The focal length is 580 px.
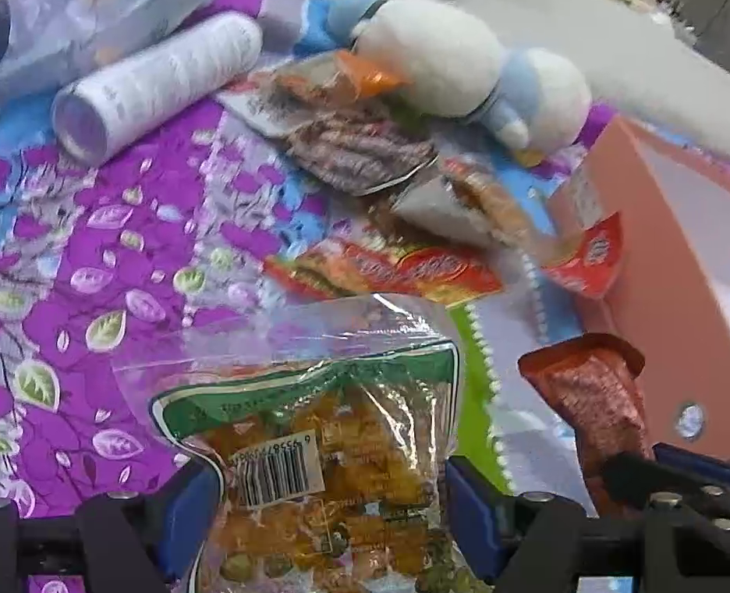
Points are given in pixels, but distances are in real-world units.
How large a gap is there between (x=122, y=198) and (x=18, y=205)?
6.7 centimetres

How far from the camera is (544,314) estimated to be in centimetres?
40.8

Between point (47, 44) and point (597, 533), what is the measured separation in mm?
393

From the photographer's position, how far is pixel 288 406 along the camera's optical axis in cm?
14.7

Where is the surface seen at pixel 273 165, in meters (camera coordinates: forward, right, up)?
(0.411, -0.065, 0.095)

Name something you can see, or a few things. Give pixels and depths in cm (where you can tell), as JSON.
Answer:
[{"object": "red-orange packet", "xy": [395, 270], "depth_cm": 38.7}, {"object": "white-and-blue plush toy", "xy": [473, 58], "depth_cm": 46.6}, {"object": "white tube", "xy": [161, 83], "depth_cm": 36.3}, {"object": "crumpled clear plastic bag", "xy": [76, 21]}, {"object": "grey pillow", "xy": [723, 107], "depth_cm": 83.1}]

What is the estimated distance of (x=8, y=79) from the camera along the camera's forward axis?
30.7 cm

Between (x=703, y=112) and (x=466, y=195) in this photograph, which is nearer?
(x=466, y=195)

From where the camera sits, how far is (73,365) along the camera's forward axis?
254 mm

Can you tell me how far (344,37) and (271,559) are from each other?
1.585 ft

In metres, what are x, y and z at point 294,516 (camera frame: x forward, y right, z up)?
(0.141, -0.018, -0.056)

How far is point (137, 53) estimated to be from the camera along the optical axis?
1.205 feet

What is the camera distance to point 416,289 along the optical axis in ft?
1.219

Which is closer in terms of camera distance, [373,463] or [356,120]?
[373,463]

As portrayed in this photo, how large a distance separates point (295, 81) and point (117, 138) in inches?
5.97

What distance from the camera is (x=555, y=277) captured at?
37.9 centimetres

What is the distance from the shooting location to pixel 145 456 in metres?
0.242

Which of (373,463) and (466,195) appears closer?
(373,463)
